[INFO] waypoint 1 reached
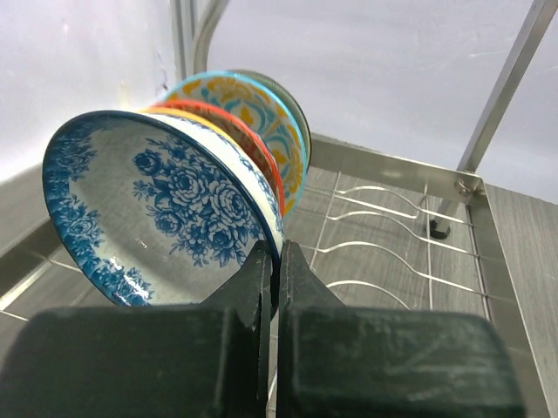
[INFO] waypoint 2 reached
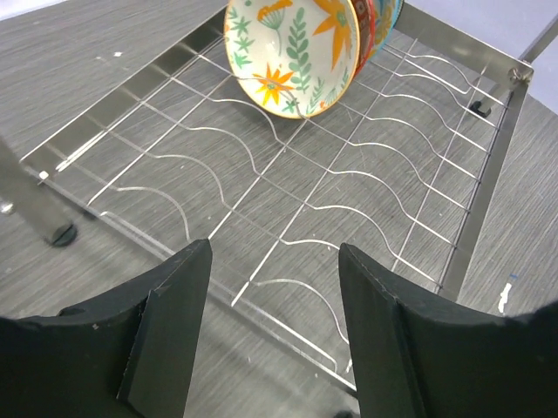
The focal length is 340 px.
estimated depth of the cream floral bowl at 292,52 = 12 inches
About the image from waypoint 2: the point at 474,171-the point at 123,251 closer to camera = The point at 123,251
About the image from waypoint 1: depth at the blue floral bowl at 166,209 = 7 inches
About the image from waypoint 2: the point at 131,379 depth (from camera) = 3 inches
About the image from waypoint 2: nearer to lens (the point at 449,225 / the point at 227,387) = The point at 227,387
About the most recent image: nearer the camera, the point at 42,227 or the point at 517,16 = The point at 42,227
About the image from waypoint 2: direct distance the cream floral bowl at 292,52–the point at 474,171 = 9 inches
